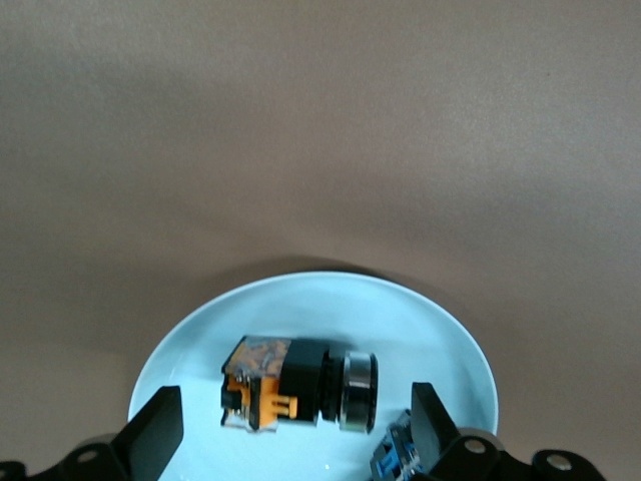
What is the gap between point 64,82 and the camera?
0.491ft

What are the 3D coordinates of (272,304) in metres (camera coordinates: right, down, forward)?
(-0.024, 0.028, 0.186)

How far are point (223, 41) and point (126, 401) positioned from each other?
0.179 metres

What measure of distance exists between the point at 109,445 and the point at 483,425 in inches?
6.91

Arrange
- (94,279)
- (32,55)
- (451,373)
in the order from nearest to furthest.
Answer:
(32,55)
(94,279)
(451,373)

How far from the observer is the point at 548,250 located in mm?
186

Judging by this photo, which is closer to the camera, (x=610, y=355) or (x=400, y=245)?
(x=400, y=245)

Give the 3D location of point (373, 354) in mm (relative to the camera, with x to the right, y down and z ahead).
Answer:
(25, 55, 196)

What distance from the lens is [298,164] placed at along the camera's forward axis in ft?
0.544

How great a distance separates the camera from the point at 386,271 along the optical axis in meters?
0.185

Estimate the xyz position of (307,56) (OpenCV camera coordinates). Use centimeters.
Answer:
(-0.6, -7.4, 15.2)

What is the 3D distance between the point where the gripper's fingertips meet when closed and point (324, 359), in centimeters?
2.2

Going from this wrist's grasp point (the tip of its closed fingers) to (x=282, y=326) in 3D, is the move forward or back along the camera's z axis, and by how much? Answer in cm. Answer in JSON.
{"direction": "forward", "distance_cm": 2.6}

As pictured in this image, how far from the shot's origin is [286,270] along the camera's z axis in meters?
0.183

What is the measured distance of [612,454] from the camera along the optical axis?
0.754ft

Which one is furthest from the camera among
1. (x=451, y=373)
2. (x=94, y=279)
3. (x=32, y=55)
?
(x=451, y=373)

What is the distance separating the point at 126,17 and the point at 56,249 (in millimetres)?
101

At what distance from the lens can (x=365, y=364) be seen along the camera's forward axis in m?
0.173

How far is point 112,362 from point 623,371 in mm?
270

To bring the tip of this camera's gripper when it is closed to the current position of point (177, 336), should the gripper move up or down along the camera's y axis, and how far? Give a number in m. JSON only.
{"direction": "up", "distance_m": 0.021}

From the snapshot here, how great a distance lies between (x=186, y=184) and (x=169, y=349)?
0.250 feet

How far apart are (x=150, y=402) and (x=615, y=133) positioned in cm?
21.8

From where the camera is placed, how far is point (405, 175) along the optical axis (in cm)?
17.0

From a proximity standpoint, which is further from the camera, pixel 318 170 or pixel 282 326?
pixel 282 326

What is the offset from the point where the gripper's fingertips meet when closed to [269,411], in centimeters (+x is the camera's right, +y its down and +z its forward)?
(-1.3, 0.9, 0.1)

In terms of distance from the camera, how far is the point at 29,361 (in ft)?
0.614
